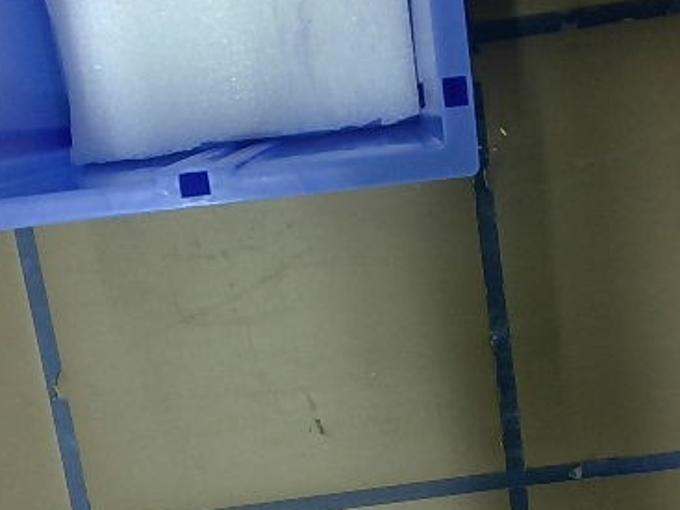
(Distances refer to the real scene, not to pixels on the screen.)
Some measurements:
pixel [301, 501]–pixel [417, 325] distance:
12cm
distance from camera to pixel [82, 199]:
31cm
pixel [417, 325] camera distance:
45cm
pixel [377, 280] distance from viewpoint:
45cm
